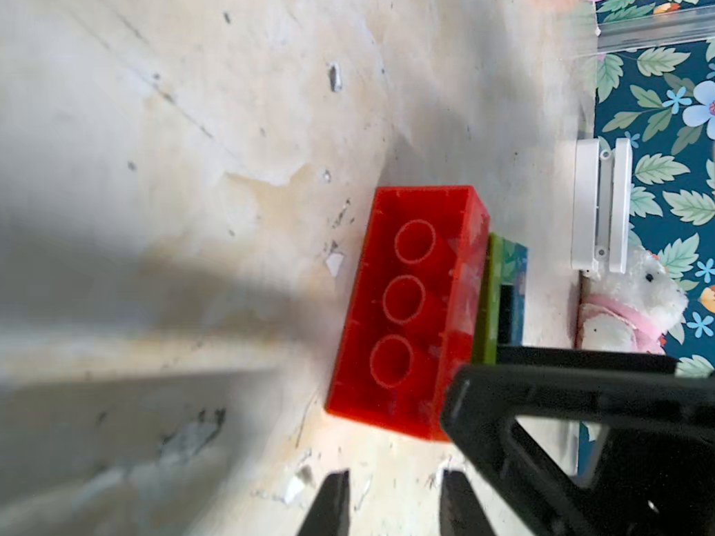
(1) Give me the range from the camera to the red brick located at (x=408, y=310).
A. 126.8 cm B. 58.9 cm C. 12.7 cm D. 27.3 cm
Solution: C
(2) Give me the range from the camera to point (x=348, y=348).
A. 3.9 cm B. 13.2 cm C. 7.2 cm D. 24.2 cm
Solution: B
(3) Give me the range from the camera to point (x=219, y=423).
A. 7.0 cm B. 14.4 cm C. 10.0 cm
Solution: C
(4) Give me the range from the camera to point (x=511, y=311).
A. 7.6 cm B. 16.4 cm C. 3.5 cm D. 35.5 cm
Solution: B
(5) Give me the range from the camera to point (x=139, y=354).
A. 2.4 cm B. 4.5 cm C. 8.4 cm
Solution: C
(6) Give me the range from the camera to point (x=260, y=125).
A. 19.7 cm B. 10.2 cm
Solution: B
